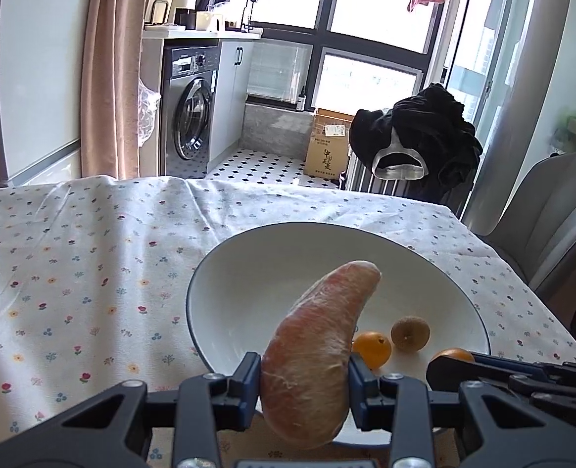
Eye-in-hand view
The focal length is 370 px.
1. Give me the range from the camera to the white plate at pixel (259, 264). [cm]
27.8 cm
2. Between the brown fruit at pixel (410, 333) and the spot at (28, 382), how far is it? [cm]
25.4 cm
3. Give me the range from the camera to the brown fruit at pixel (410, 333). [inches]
9.3 in
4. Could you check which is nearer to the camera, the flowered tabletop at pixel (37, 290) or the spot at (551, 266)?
the flowered tabletop at pixel (37, 290)
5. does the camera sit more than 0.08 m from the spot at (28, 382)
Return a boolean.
true
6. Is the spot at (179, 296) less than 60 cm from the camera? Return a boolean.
true
